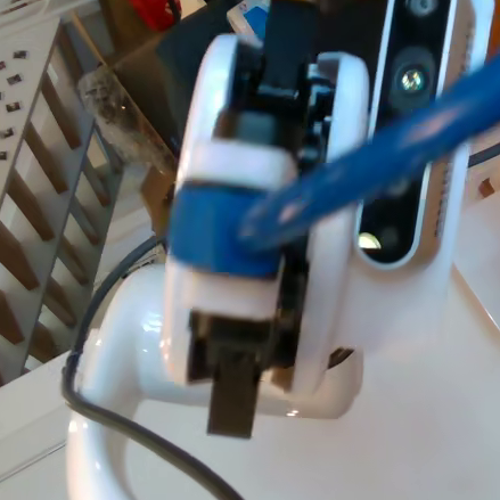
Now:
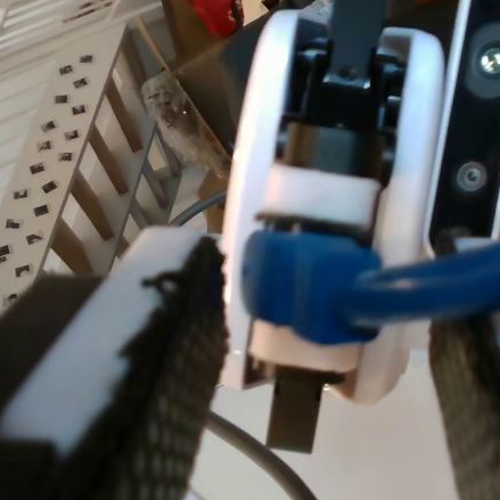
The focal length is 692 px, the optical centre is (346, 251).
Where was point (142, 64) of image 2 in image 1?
[78, 59]
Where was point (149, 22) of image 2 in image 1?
[84, 16]
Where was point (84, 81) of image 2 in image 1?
[18, 77]
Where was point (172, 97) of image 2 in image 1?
[110, 92]
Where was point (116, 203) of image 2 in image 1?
[55, 202]
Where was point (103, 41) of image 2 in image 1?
[36, 36]
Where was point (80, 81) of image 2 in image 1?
[14, 77]
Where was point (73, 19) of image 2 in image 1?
[5, 14]
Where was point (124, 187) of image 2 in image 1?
[63, 185]
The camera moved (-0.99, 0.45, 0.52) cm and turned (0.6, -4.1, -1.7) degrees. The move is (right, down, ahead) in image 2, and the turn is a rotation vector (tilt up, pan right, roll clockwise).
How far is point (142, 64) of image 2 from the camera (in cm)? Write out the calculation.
Match in image 1: (78, 59)
Lens distortion: small
Without the rotation = (78, 59) rotated by (-0.6, 4.1, 1.7) degrees = (140, 64)
Shift in x = 140 - 142 = -2 px, too small to triangulate
Depth by eye: about 387.4 cm
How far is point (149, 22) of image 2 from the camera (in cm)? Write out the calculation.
Match in image 1: (84, 16)
Lens distortion: small
Without the rotation = (84, 16) rotated by (-0.6, 4.1, 1.7) degrees = (147, 23)
Shift in x = 147 - 149 = -2 px, too small to triangulate
Depth by eye: about 372.1 cm
